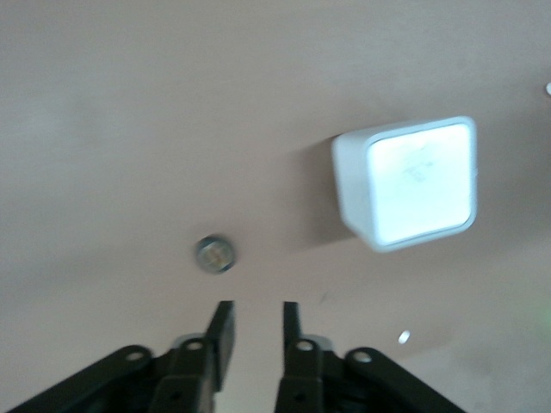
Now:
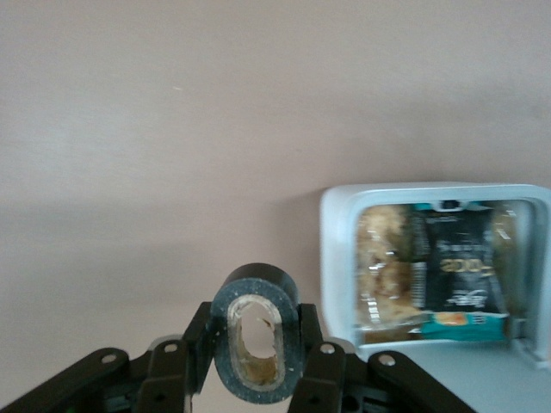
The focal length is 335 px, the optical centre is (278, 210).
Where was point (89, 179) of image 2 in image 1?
[177, 159]
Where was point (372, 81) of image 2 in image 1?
[357, 62]
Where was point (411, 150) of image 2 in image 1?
[387, 105]
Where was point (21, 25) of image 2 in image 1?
[112, 56]
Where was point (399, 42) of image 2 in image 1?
[372, 32]
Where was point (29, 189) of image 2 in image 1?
[135, 173]
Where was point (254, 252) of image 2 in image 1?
[295, 190]
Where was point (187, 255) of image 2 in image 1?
[251, 199]
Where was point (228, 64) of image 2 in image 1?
[261, 64]
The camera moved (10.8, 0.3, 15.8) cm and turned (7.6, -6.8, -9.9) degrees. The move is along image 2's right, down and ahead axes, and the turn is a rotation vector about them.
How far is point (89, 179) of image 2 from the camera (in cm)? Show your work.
In image 1: (177, 159)
Lens distortion: small
Without the rotation = (177, 159) rotated by (-7.6, 6.8, 9.9) degrees = (226, 192)
Parallax in x = 226 - 89 = 137 px
Pixels from centre = 226 - 278 = -52 px
Depth = (focal length * move right - pixels from centre * move ahead) / parallax = (335 * 10.8 - (-52) * 15.8) / 137 = (3618 - (-821.6)) / 137 = 4439.6 / 137 = 32.4 cm
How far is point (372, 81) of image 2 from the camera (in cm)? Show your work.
In image 1: (357, 62)
Lens distortion: small
Without the rotation = (357, 62) rotated by (-7.6, 6.8, 9.9) degrees = (416, 126)
Parallax in y = 126 - 81 = 45 px
Pixels from centre = 126 - 210 = -84 px
Depth = (focal length * move down - pixels from centre * move ahead) / parallax = (335 * 0.3 - (-84) * 15.8) / 45 = (100.5 - (-1327.2)) / 45 = 1427.7 / 45 = 31.7 cm
